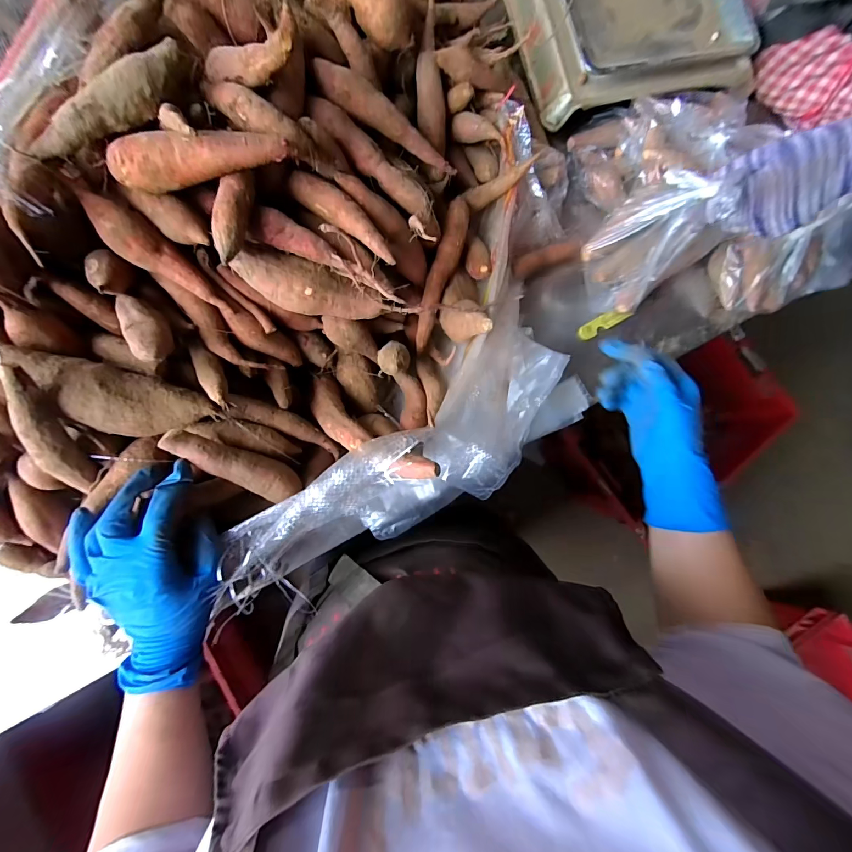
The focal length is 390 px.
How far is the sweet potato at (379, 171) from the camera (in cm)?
40.1
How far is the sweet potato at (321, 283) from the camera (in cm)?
38.0
